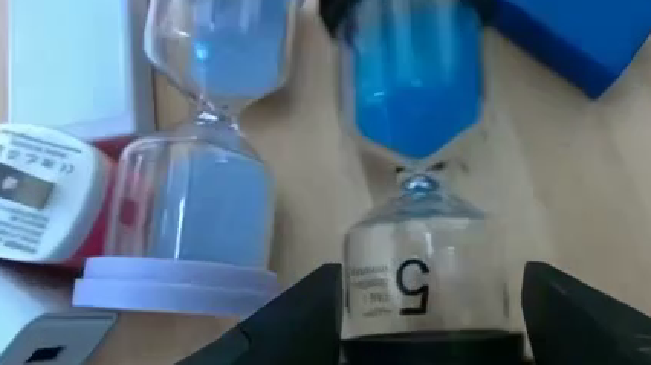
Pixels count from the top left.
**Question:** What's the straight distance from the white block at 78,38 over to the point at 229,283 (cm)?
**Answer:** About 8.6 centimetres

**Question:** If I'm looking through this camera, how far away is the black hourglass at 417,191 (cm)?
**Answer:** About 11.1 centimetres

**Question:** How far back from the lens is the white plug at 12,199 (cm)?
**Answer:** About 11.2 centimetres

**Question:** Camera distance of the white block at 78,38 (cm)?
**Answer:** About 14.4 centimetres

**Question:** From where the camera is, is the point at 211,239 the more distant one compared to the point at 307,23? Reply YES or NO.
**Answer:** NO

